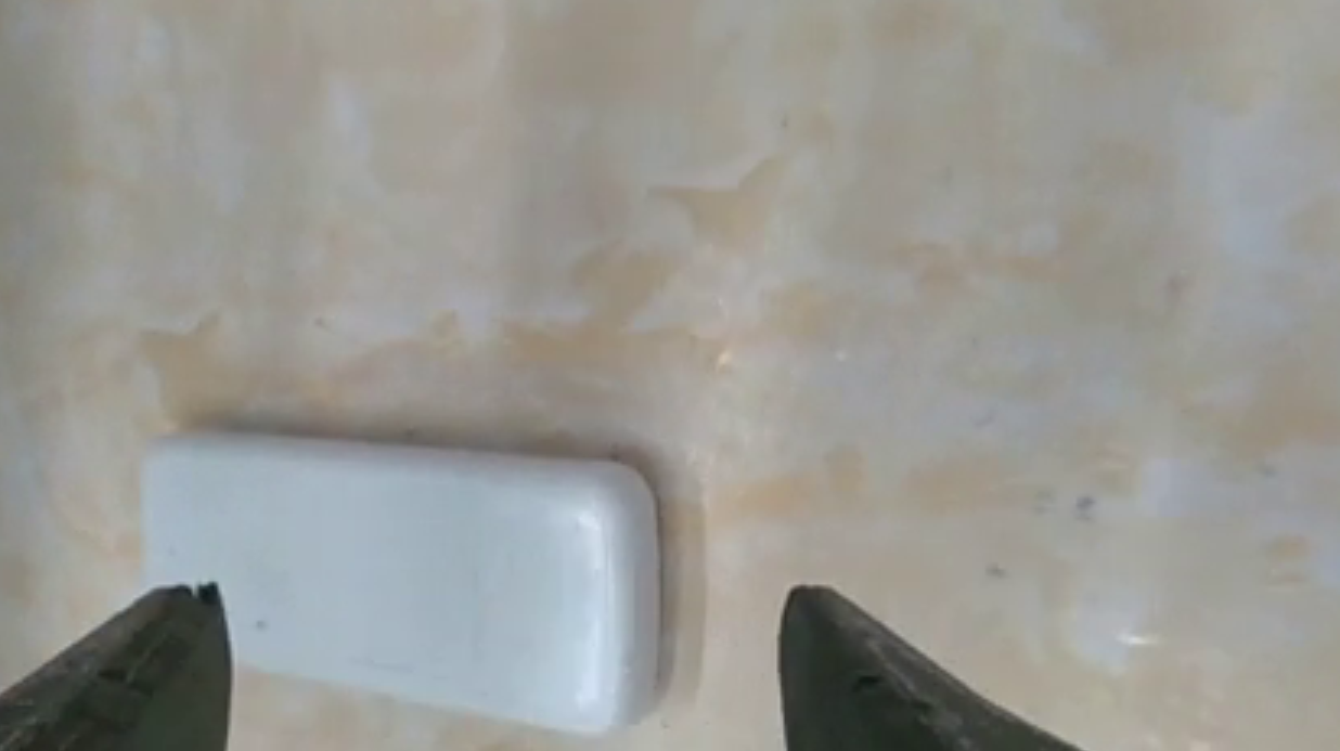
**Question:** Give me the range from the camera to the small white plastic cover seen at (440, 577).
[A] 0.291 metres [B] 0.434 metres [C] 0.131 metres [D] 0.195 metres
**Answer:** A

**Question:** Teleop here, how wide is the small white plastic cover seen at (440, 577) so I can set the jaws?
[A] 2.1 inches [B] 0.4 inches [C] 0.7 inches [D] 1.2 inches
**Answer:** A

